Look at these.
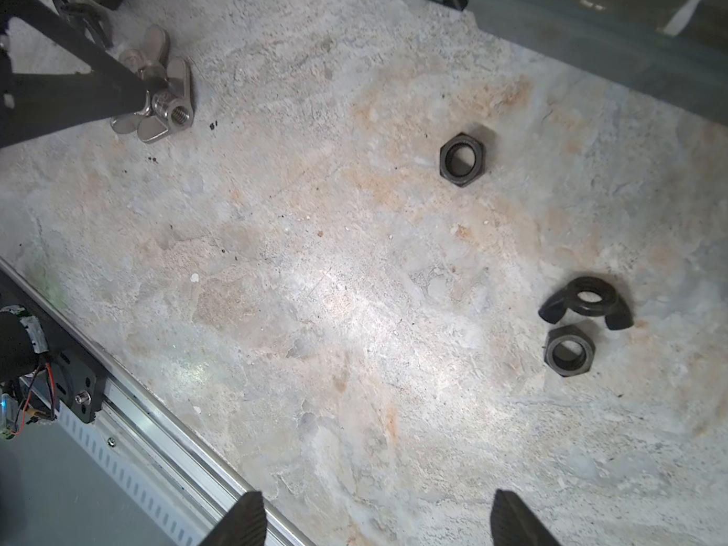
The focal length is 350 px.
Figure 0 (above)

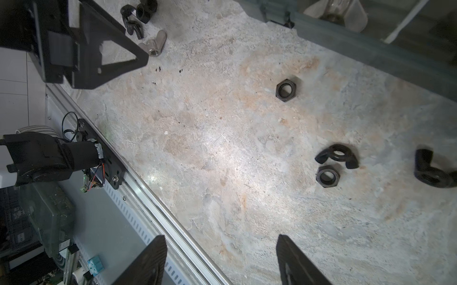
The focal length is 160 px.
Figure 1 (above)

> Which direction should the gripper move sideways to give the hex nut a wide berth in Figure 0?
left
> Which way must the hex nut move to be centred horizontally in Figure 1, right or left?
left
